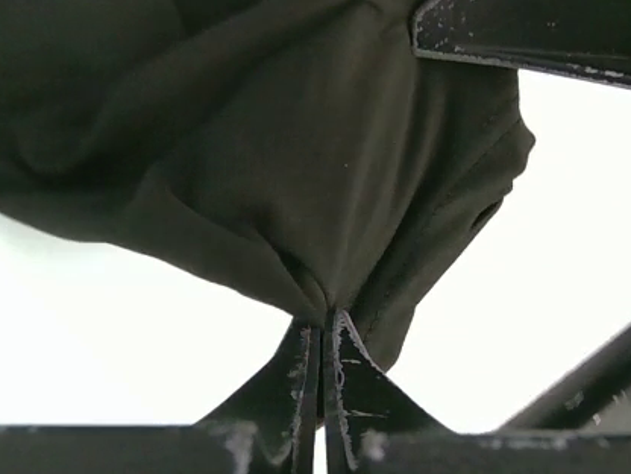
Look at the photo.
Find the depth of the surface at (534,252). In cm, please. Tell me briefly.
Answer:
35.1 cm from the camera.
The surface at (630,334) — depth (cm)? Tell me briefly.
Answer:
Estimated at 39.4 cm.
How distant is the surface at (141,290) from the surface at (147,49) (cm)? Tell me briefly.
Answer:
I'd say 10.2 cm.
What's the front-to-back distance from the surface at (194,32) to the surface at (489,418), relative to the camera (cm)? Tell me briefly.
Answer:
The gap is 10.1 cm.
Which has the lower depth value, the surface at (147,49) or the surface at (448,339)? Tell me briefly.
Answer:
It's the surface at (147,49).
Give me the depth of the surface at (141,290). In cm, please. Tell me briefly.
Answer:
26.3 cm from the camera.
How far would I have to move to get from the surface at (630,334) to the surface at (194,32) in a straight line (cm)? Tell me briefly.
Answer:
roughly 33.7 cm
